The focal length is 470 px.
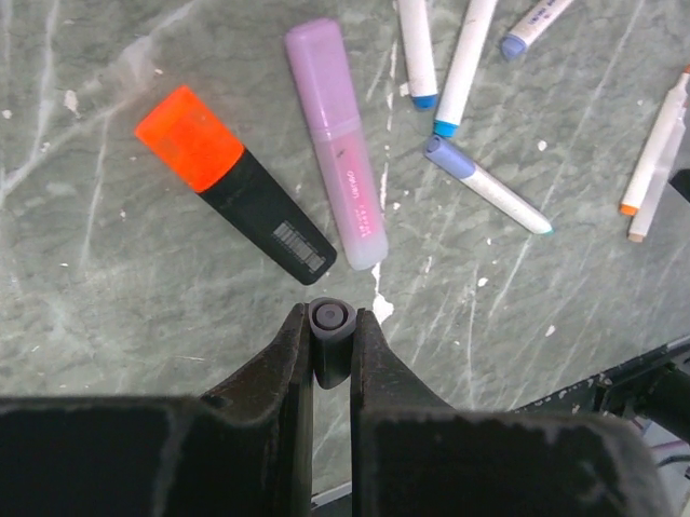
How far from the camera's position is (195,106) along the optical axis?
0.571ft

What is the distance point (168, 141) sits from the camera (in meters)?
0.174

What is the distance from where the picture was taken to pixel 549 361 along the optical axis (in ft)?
1.277

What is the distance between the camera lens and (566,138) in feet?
0.978

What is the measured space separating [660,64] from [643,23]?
0.129ft

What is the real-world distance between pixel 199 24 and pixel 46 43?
2.03 inches

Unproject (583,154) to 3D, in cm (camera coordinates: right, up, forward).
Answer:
(16.4, 7.1, 31.3)

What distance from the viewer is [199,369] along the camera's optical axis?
23.3cm

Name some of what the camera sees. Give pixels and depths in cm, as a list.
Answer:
- capped lilac highlighter (340, 150): 20.7 cm
- grey marbled table (65, 290): 19.0 cm
- chunky orange plastic cap (189, 137): 17.6 cm

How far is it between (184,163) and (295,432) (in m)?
0.136

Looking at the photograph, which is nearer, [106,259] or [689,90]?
[106,259]

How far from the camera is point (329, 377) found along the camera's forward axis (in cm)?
13.1

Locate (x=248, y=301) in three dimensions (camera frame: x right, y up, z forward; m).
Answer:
(-0.047, -0.021, 0.232)

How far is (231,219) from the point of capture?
20.1cm

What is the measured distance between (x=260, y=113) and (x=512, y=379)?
291 mm

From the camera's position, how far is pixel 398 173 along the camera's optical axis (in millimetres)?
246

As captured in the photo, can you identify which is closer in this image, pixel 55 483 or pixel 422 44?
pixel 55 483

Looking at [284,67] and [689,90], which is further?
[689,90]
